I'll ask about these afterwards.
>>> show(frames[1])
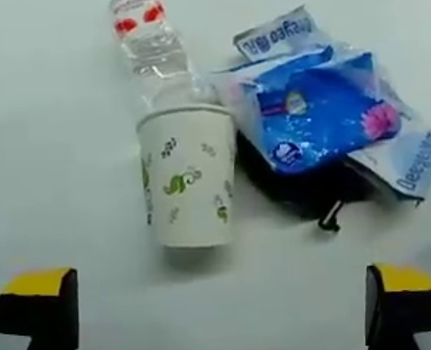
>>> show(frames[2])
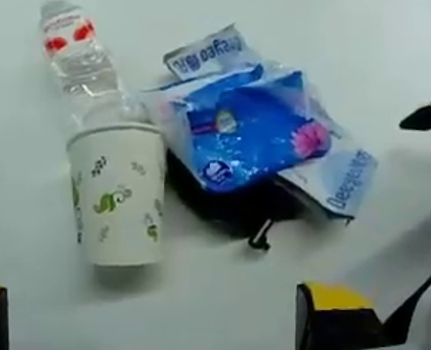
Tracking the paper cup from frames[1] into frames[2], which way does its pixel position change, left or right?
left
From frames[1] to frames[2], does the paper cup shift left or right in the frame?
left
